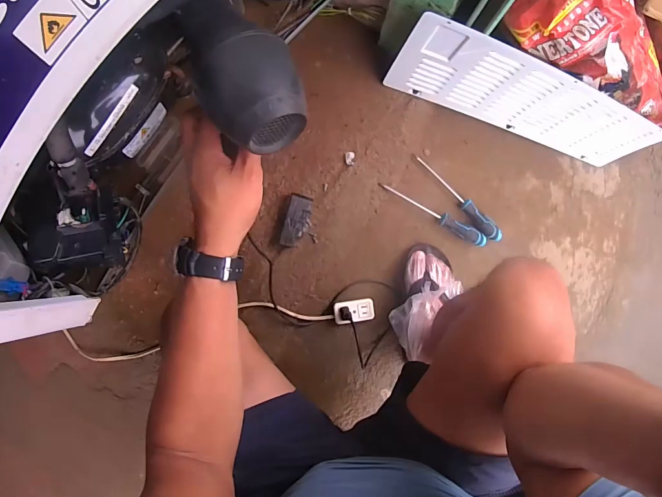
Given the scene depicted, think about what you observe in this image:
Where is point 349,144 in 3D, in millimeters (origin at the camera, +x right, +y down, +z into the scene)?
(36, -211, 787)

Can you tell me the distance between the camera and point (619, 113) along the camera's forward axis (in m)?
0.622

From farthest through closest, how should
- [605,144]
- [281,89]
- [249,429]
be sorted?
[605,144] > [249,429] > [281,89]

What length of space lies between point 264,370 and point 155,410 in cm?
24.8

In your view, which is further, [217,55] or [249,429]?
[249,429]

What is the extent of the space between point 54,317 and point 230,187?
311 mm

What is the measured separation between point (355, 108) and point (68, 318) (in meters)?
0.658

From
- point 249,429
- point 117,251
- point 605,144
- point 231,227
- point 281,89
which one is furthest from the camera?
point 605,144

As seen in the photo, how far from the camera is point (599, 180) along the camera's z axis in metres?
0.864

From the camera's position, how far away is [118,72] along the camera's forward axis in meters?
0.342

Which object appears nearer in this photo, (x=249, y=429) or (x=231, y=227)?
(x=231, y=227)

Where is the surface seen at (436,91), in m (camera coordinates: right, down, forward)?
(0.212, -0.324, 0.756)

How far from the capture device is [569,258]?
2.811 feet

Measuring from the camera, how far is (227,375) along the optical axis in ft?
1.204

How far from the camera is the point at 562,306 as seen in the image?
342 mm

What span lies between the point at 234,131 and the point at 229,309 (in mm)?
175

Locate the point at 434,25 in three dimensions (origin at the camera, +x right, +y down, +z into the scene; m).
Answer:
(0.160, -0.359, 0.555)

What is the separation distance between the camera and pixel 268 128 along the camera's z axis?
0.282m

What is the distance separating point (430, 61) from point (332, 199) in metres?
0.329

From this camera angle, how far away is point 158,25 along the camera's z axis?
0.379 metres

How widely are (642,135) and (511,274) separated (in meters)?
0.651

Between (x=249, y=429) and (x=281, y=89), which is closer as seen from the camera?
(x=281, y=89)

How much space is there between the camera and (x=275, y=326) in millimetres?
810
